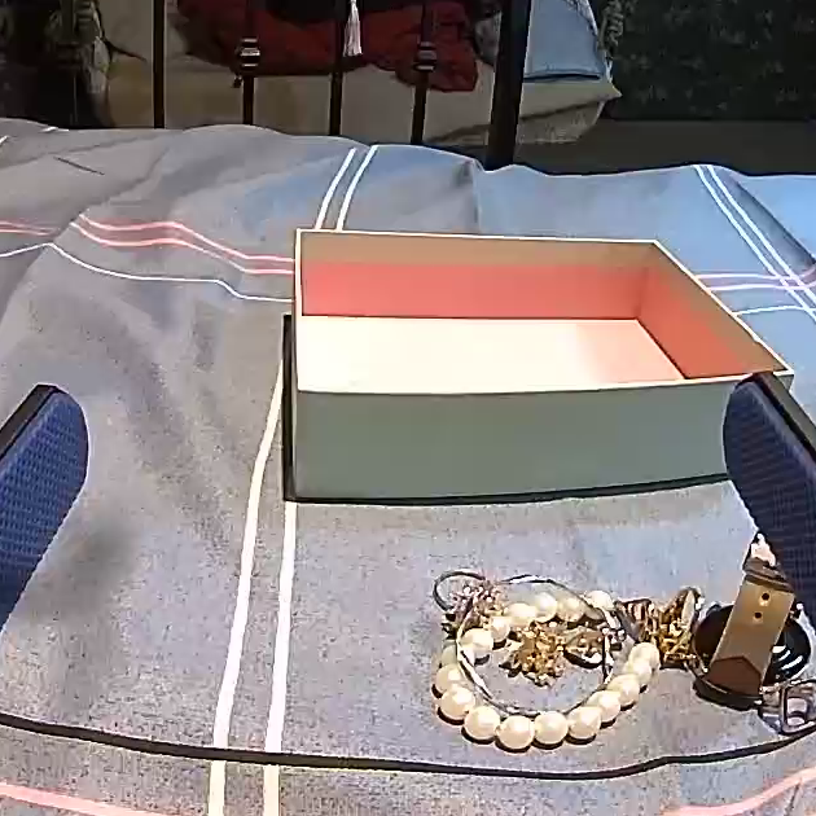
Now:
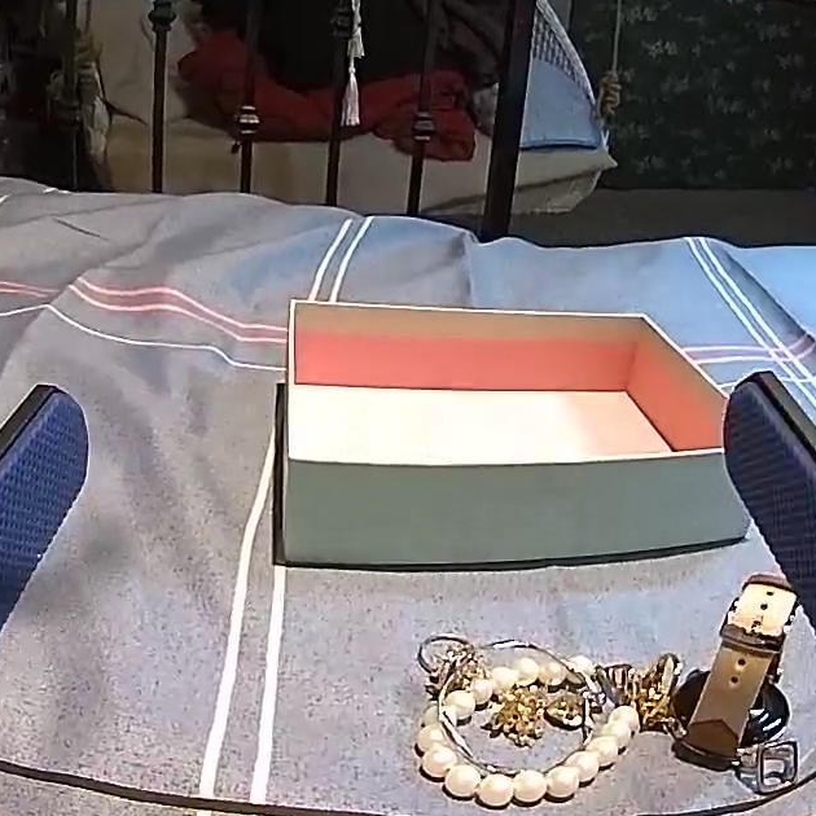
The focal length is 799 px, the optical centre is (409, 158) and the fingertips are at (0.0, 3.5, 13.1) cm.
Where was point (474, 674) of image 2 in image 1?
[491, 611]
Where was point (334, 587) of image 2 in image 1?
[347, 522]
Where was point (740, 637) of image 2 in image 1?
[763, 571]
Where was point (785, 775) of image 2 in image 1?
[809, 714]
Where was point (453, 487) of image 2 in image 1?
[465, 417]
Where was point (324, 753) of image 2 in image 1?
[340, 696]
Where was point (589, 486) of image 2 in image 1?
[603, 415]
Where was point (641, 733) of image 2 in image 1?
[662, 671]
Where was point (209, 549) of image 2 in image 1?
[218, 487]
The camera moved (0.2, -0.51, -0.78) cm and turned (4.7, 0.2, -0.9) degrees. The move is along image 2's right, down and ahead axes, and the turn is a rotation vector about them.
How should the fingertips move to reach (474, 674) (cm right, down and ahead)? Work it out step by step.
Same point in image 1: (491, 611)
Lens distortion: too large to triangulate
Depth ~ 21.2 cm
Right of the camera ~ 2.0 cm
Down from the camera ~ 16.2 cm
From the fingertips = (right, down, depth) - fingertips = (2.0, 16.2, 21.2) - (0.0, 3.5, 13.1) = (2.0, 12.7, 8.1) cm
Between the fingers? no
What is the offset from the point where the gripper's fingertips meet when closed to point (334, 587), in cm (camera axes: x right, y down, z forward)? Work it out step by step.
Same point in image 1: (347, 522)
Lens distortion: too large to triangulate
Depth ~ 25.3 cm
Right of the camera ~ -2.7 cm
Down from the camera ~ 15.2 cm
From the fingertips = (right, down, depth) - fingertips = (-2.7, 15.2, 25.3) - (0.0, 3.5, 13.1) = (-2.7, 11.7, 12.2) cm
Between the fingers? no
